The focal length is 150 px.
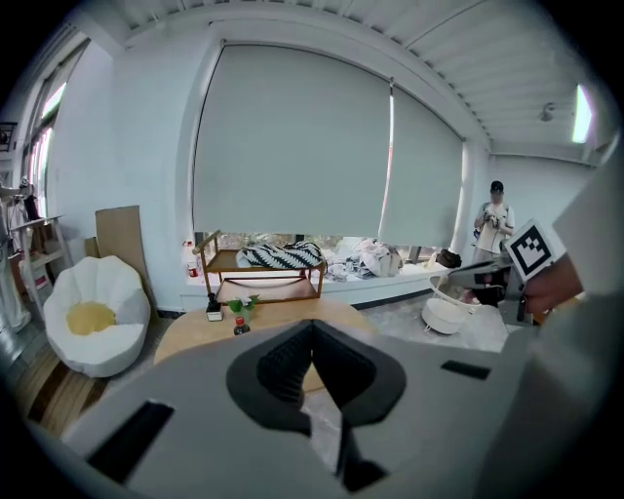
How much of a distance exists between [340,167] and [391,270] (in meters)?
1.114

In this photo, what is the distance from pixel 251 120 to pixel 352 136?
0.845 metres

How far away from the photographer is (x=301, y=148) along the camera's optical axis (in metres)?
1.027

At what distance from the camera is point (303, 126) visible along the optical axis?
3.171ft

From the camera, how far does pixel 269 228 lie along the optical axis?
3.835 ft

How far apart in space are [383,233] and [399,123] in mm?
1215

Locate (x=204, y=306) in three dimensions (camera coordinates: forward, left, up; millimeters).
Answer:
(1034, 892, -474)

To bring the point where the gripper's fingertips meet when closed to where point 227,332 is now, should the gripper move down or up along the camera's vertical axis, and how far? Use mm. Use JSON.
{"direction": "down", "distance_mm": 321}

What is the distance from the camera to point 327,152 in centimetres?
108.1

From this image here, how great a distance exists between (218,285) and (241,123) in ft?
4.010

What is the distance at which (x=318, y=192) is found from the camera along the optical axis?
117.5 cm

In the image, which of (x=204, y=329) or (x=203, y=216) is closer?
(x=204, y=329)

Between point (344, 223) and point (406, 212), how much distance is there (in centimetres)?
80.1

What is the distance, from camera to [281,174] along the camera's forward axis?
1057mm

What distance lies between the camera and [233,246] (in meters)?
1.356

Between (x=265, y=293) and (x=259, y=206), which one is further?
(x=259, y=206)

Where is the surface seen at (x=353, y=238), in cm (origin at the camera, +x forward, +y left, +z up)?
(168.2, -49.5, 13.7)

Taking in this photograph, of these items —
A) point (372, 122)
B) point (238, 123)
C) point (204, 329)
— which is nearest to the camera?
point (204, 329)

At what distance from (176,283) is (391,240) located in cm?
208.5

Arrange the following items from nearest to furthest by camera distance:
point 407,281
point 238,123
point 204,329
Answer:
point 204,329, point 238,123, point 407,281

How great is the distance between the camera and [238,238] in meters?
1.336

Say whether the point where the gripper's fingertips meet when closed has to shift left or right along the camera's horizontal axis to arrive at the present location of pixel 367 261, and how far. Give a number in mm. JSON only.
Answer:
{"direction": "right", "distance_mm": 530}

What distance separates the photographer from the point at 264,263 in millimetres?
732

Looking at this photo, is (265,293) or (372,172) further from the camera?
(372,172)

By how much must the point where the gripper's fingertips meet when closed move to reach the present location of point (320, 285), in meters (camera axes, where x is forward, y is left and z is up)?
(0.805, -0.050, -0.168)

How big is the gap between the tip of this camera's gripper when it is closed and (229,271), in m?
0.743

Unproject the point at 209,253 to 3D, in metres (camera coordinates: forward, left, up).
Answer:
(1.323, 1.031, -0.039)
